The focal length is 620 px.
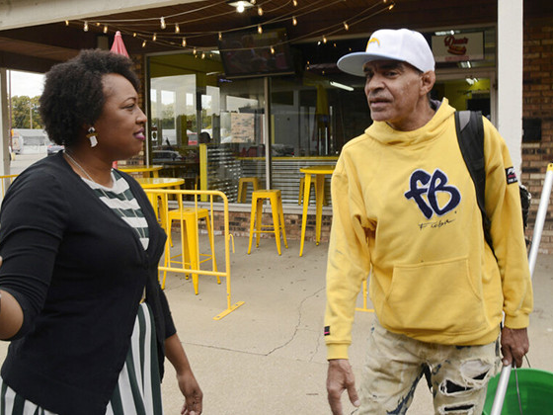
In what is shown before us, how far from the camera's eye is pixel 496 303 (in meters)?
2.18

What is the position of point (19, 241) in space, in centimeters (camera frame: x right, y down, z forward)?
(-62, 8, 146)

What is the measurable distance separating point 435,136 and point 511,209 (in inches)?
15.0

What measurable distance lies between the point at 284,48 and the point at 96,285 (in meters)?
7.51

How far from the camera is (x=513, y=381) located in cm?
256

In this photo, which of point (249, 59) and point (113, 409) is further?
point (249, 59)

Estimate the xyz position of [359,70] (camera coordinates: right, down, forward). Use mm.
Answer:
(314, -516, 2342)

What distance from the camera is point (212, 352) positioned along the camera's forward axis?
184 inches

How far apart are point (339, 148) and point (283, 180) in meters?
0.98

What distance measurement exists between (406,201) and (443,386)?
0.67 m

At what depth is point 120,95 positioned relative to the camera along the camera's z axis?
188 cm

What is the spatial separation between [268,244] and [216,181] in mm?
1656

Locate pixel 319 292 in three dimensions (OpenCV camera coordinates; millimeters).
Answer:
(431, 860, 6232)

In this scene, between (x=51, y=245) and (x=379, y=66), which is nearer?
(x=51, y=245)

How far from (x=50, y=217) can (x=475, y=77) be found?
7449 mm

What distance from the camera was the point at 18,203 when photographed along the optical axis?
1.53 metres

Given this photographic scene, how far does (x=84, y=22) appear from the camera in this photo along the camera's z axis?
8.22 meters

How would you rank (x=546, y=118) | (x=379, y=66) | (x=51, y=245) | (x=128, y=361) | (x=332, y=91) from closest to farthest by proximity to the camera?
1. (x=51, y=245)
2. (x=128, y=361)
3. (x=379, y=66)
4. (x=546, y=118)
5. (x=332, y=91)

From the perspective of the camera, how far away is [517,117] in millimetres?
4434

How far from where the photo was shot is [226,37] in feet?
29.2

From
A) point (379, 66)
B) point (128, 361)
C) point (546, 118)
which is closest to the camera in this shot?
point (128, 361)

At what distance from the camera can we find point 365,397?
87.3 inches
